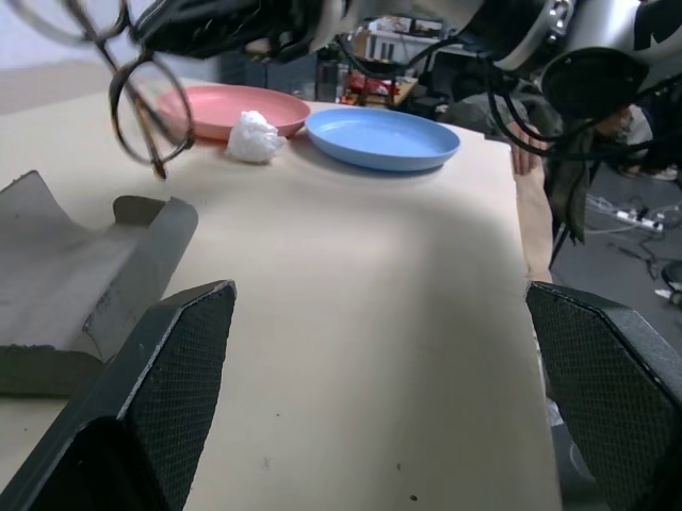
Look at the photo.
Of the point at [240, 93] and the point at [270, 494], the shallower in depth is the point at [270, 494].
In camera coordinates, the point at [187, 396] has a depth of 72 mm.
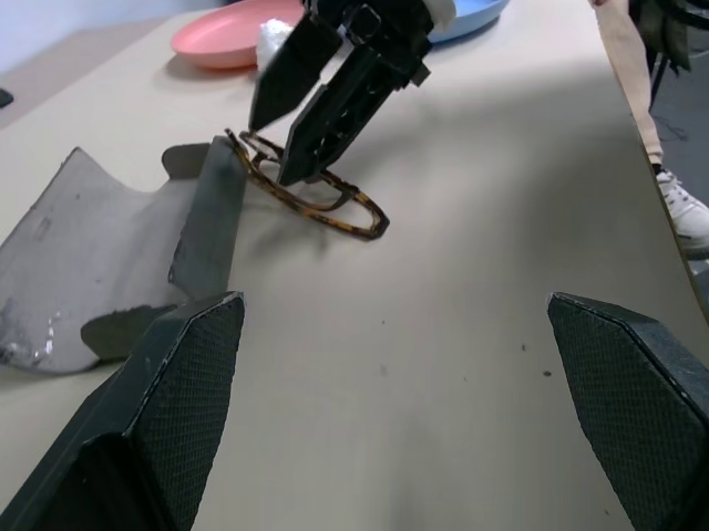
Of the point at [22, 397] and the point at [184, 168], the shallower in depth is the point at [22, 397].
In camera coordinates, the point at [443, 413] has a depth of 160 mm.
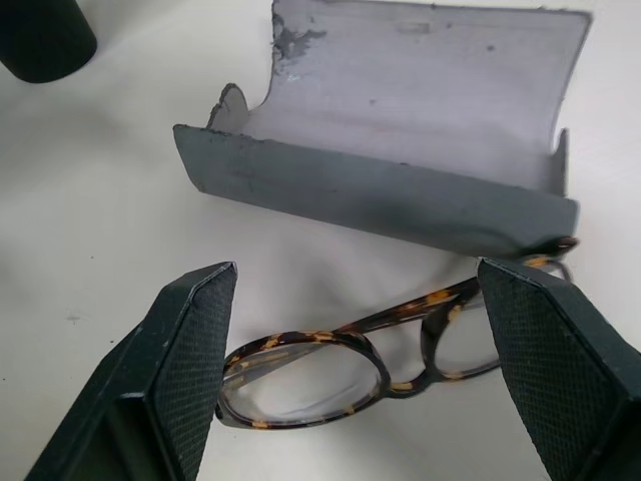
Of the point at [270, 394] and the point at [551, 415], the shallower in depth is the point at [551, 415].
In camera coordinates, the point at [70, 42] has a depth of 264 mm.
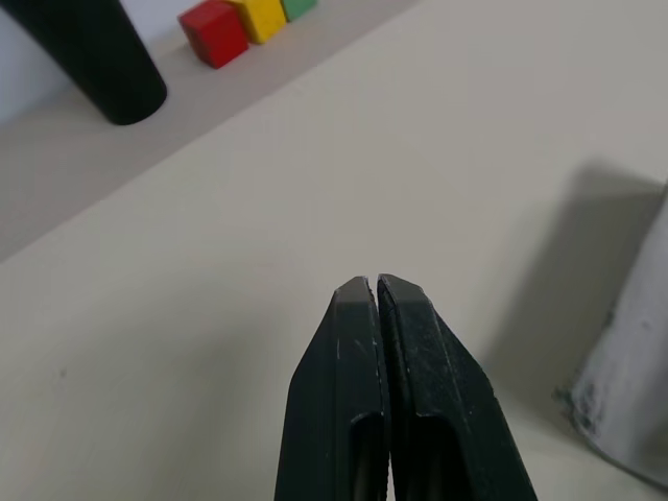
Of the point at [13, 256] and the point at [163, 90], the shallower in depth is the point at [13, 256].
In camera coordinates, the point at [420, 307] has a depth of 75 mm.
